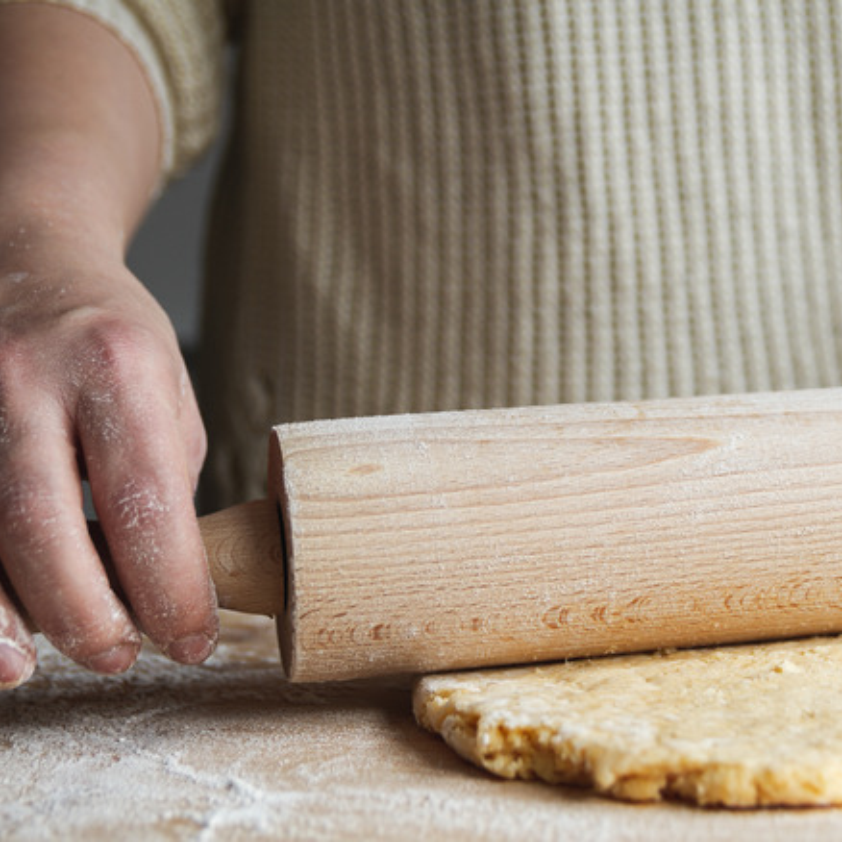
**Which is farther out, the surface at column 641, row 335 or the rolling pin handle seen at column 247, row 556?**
The surface at column 641, row 335.

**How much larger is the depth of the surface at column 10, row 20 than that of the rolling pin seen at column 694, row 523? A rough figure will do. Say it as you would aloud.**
Twelve centimetres.

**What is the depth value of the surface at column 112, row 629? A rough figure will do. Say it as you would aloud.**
Fifty-one centimetres.

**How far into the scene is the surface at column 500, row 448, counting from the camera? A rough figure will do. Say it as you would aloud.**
Fifty-six centimetres.

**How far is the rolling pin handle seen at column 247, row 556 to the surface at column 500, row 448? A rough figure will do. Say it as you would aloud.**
Eight centimetres.

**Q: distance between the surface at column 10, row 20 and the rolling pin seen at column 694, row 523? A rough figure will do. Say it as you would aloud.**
Thirty-two centimetres.

